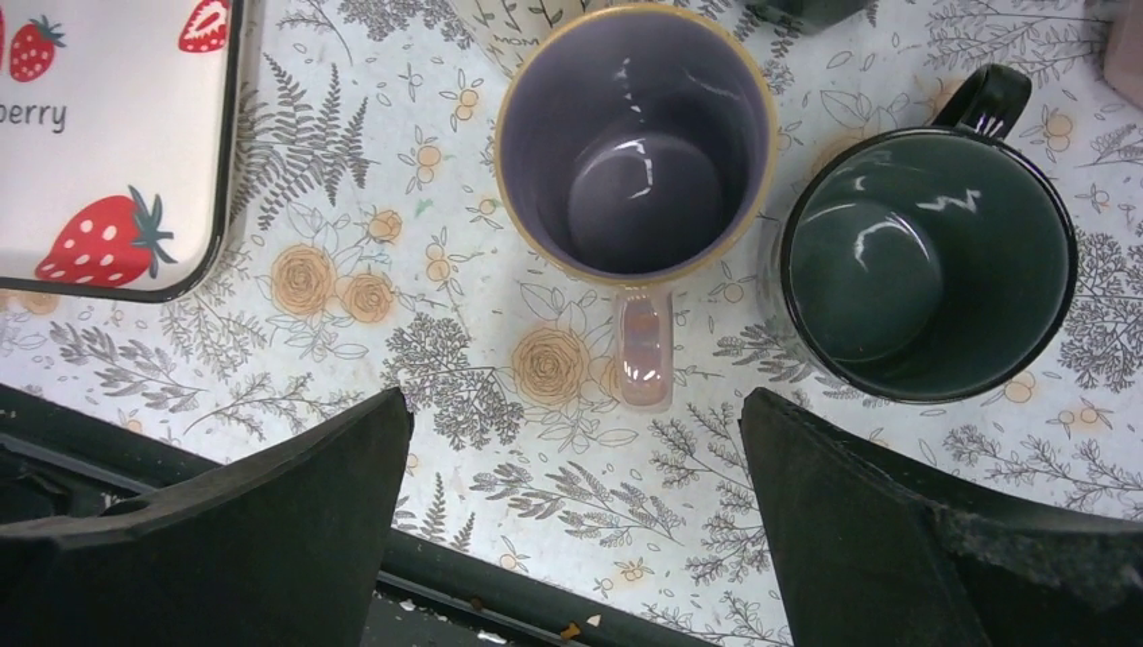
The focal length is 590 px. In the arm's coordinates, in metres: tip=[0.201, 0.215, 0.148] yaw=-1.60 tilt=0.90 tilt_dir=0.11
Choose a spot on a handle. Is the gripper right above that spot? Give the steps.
Handle: pixel (985, 104)
Spot straight below the gripper: (628, 371)
Error right in the image ≈ 0.129 m
Error up in the image ≈ 0.094 m
Image right, in the arm's axes = (cos(yaw), sin(yaw)) = (cos(-1.60), sin(-1.60)) = (-0.029, -1.000)
Image up, in the arm's axes = (-sin(yaw), cos(yaw)) = (1.000, -0.029)
Move = error right × image right + error up × image up = 0.129 × (-0.029, -1.000) + 0.094 × (1.000, -0.029) = (0.090, -0.132) m
New position = tip + move = (0.201, 0.215) + (0.090, -0.132) = (0.291, 0.083) m
Distance to move = √(0.090² + (-0.132)²) = 0.160 m
Lined up (within 0.02 m)? 0.160 ≥ 0.02, so no
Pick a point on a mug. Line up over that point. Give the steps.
Mug: pixel (636, 140)
Spot straight below the gripper: (628, 371)
Error right in the image ≈ 0.006 m
Error up in the image ≈ 0.112 m
Image right, in the arm's axes = (cos(yaw), sin(yaw)) = (cos(-1.60), sin(-1.60)) = (-0.029, -1.000)
Image up, in the arm's axes = (-sin(yaw), cos(yaw)) = (1.000, -0.029)
Move = error right × image right + error up × image up = 0.006 × (-0.029, -1.000) + 0.112 × (1.000, -0.029) = (0.112, -0.009) m
New position = tip + move = (0.201, 0.215) + (0.112, -0.009) = (0.313, 0.206) m
Distance to move = √(0.112² + (-0.009)²) = 0.112 m
Lined up before moving (within 0.02 m)? 0.112 ≥ 0.02, so no
